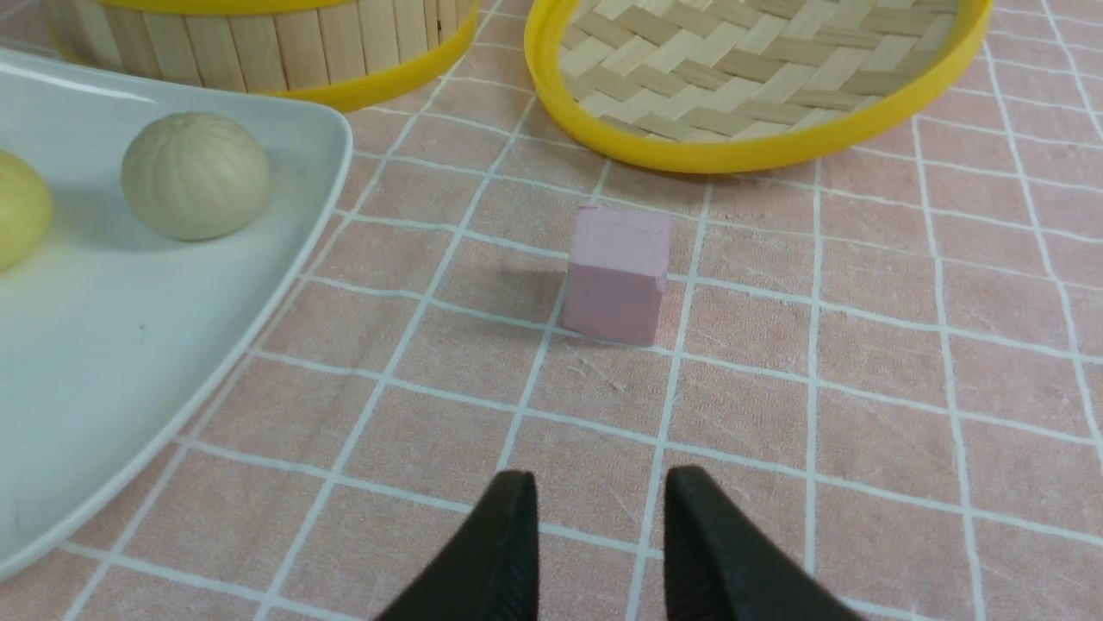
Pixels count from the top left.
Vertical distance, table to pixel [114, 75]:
2 centimeters.
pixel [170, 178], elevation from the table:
4 centimeters.
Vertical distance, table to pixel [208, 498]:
0 centimeters.
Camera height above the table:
21 centimeters.
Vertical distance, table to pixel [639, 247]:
3 centimeters.
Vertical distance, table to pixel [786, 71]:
3 centimeters.
